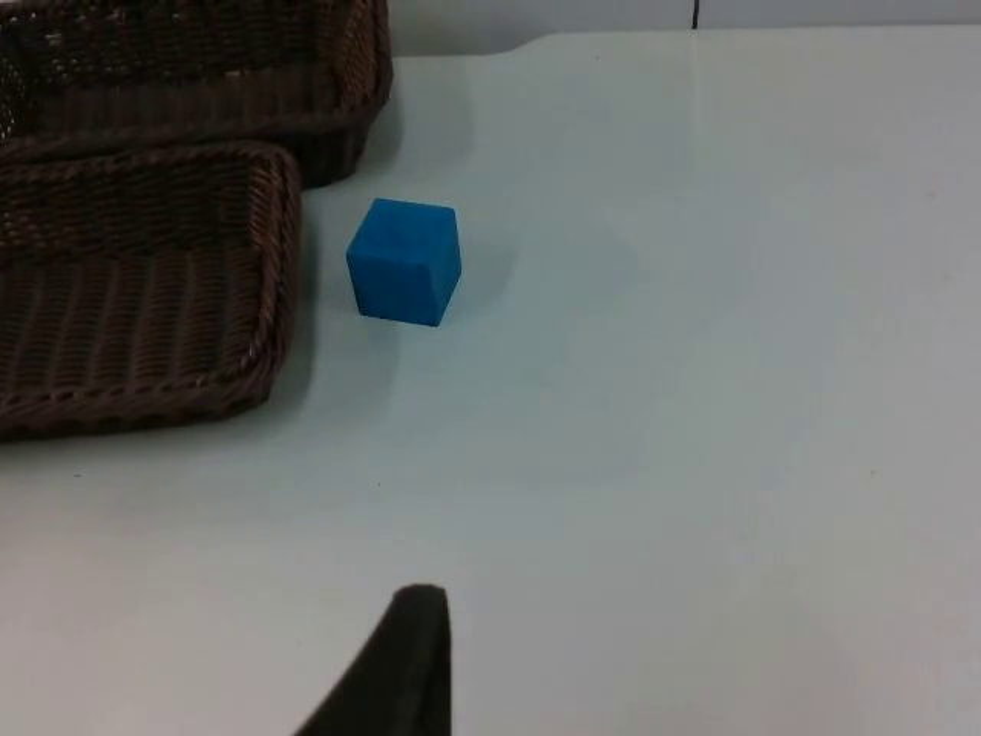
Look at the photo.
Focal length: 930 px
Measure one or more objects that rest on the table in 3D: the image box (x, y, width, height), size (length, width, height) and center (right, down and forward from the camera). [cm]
- blue cube: [346, 199, 115, 128]; [5.1, 4.9, 4.9]; [-4.6, -5.7, 53.7] cm

